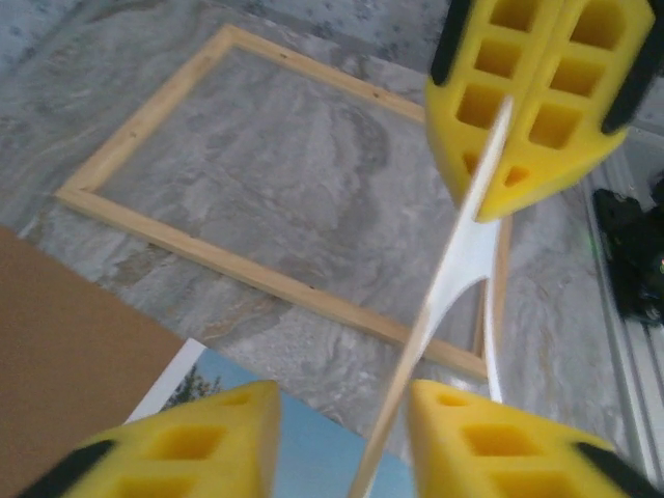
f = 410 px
1. Between the spot at (83, 178) and the spot at (113, 446), what's closest to the camera?
The spot at (113, 446)
2. How far away does the spot at (8, 123) sit from the point where this was shot?
41.1 centimeters
3. Compute the norm of the vector from the spot at (8, 123) to the spot at (488, 379).
54.1 centimeters
4. From the camera, how far is the spot at (488, 379)?
38.5 centimeters
5. Of the spot at (32, 236) and the spot at (382, 129), which lies nearer to the camera?
The spot at (32, 236)
6. How far is the spot at (83, 178) away from the spot at (131, 452)?
39.7 centimeters
7. Compute the depth of the spot at (131, 452) in camera coordinates.
6.1 centimeters
